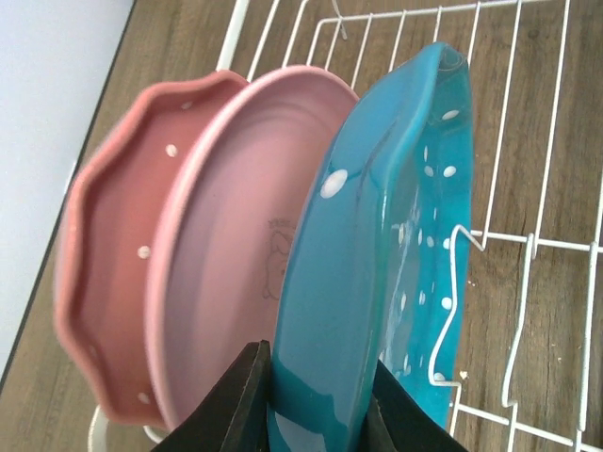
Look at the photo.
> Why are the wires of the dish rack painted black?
The wires of the dish rack are not black; they are white.
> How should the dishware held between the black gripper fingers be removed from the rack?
It should be held firmly and lifted straight out of its slot, without knocking the neighbouring dishes or the wires.
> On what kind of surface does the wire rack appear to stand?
The rack appears to stand on a brown surface with a wood-grain appearance.
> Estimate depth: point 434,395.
7.3 inches
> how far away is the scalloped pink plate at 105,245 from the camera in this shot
5.9 inches
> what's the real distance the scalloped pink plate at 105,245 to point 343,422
5.0 inches
